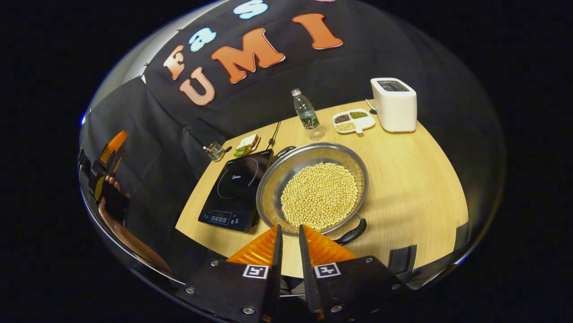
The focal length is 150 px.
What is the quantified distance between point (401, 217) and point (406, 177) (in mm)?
117

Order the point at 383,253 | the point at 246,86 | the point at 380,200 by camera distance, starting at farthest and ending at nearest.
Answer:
the point at 246,86
the point at 380,200
the point at 383,253

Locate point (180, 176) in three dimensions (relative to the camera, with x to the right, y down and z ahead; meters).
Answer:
(-0.874, 0.014, 1.033)

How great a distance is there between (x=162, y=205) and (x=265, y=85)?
3.770 feet

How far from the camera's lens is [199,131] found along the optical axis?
34.00 inches

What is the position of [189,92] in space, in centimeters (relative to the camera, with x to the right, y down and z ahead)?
(-55.9, -55.8, 61.0)

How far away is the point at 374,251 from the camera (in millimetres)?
207

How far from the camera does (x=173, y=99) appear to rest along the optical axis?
0.632 metres

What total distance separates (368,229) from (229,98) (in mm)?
870

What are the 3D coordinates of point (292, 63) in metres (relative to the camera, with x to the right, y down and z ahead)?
(0.044, -0.558, 0.475)

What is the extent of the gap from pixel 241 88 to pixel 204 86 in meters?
0.230

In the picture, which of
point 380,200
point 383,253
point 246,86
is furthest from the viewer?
point 246,86

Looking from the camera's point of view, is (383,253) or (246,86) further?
(246,86)

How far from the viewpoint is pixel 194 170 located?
1.189 meters

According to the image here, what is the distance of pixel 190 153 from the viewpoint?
105.1 cm

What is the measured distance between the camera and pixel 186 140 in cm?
94.3

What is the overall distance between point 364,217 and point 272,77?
720 millimetres

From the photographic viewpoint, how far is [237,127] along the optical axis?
844mm

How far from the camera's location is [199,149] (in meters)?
1.027

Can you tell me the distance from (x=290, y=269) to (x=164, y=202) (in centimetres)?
110.1

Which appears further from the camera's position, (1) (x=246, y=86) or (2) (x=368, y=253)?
(1) (x=246, y=86)

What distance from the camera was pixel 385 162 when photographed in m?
0.322
